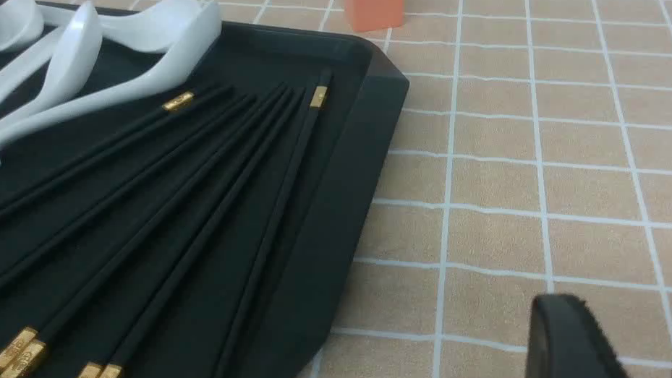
Given the point at (159, 131) and the point at (307, 353), return the one closer to the camera.
1: the point at (307, 353)
2: the point at (159, 131)
=> 1
Given the point at (522, 75) and the point at (4, 246), return the one closer to the camera.
1: the point at (522, 75)
2: the point at (4, 246)
=> 2
How far off is the point at (647, 340) from whoever took this picture?
1: 60.4 inches
2: 19.5 inches
3: 34.3 inches
4: 11.1 inches
=> 4
Depth of the point at (268, 311) from the viewer?
1: 11.4 inches
2: 5.5 inches
=> 1
Tell me the distance from the viewpoint to the point at (631, 333).
1: 16.9 inches
2: 11.2 inches
=> 2
